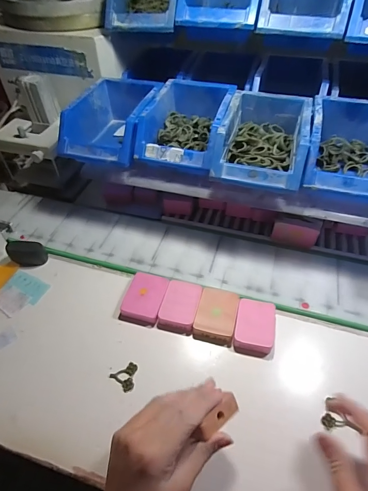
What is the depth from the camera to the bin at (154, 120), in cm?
52.5
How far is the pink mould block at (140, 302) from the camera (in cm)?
46.4
